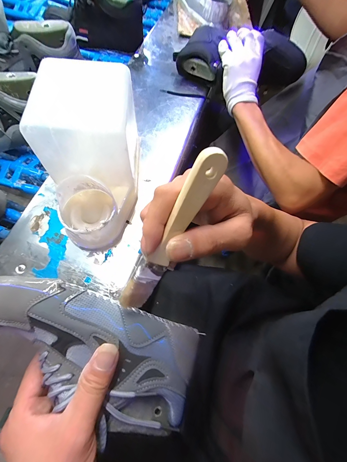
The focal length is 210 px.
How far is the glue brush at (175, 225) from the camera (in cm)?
17.5
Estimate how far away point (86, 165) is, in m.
0.285
